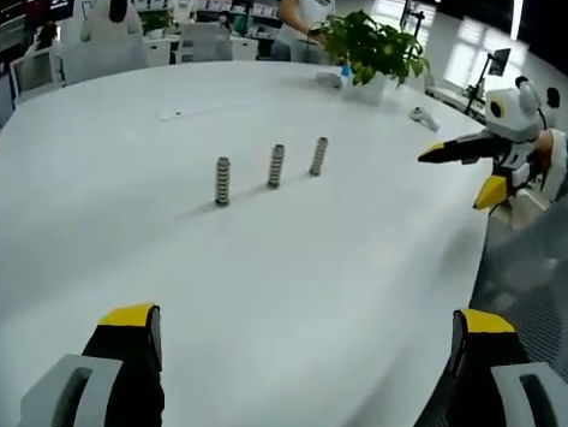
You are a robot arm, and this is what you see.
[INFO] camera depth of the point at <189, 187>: 31 cm
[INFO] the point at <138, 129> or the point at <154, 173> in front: the point at <154, 173>
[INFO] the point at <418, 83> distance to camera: 333 cm
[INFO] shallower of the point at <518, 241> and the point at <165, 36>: the point at <518, 241>
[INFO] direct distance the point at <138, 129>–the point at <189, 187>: 22 cm
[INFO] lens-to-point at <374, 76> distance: 73 cm
